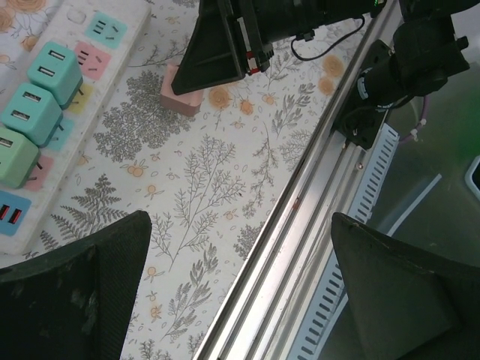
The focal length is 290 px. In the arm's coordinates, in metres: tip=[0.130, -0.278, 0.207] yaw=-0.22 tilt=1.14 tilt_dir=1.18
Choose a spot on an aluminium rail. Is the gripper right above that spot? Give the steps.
Aluminium rail: at (315, 202)
Where the gripper would land: (181, 236)
Gap right in the picture ≈ 0.182 m
Gap up in the picture ≈ 0.050 m
Picture right, in the arm's axes = (cos(yaw), sin(yaw)) = (cos(-0.22), sin(-0.22)) = (0.976, -0.218)
Picture up, in the arm's axes = (-sin(yaw), cos(yaw)) = (0.218, 0.976)
Move = gap right × picture right + gap up × picture up = 0.182 × (0.976, -0.218) + 0.050 × (0.218, 0.976) = (0.189, 0.009) m
Goal = tip + move = (0.130, -0.278) + (0.189, 0.009) = (0.319, -0.269) m
Length of the move = √(0.189² + 0.009²) = 0.189 m
Lined up (within 0.02 m)? 0.189 ≥ 0.02, so no
